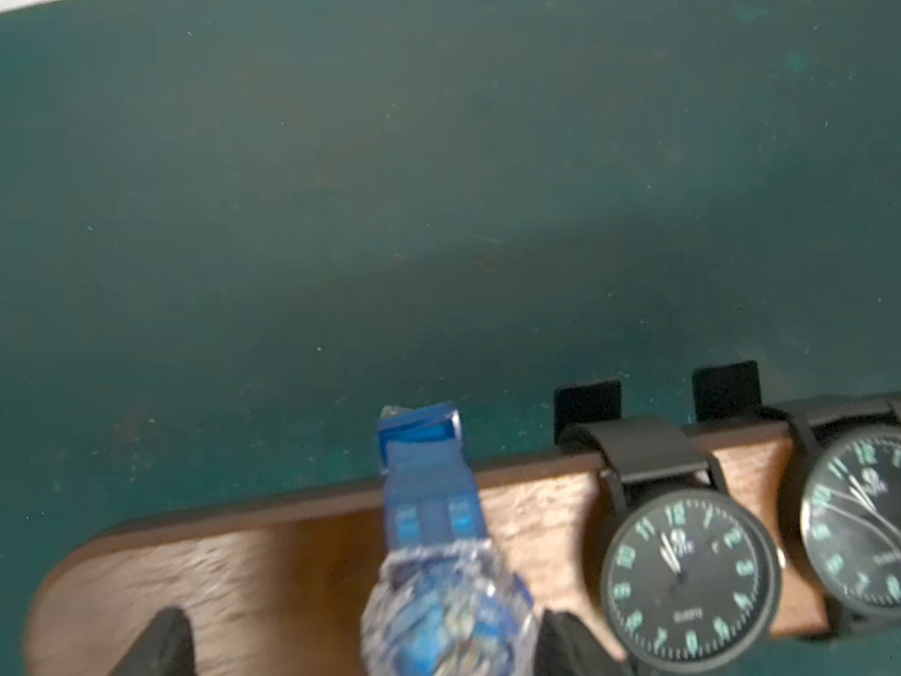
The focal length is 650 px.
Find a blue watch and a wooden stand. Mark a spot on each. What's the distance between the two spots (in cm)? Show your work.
Blue watch: pixel (452, 649), depth ≈ 13.5 cm
Wooden stand: pixel (250, 590), depth ≈ 15.1 cm
Difference across the image ≈ 4.5 cm
Depth difference = 15.1 - 13.5 = 1.6 cm
Distance = √(difference across the image² + depth difference²) = √(4.5² + 1.6²) = 4.8 cm
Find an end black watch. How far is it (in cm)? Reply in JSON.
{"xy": [887, 524], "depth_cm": 14.5}
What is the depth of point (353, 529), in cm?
15.2
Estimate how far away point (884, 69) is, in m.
0.380
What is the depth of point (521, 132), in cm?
37.8
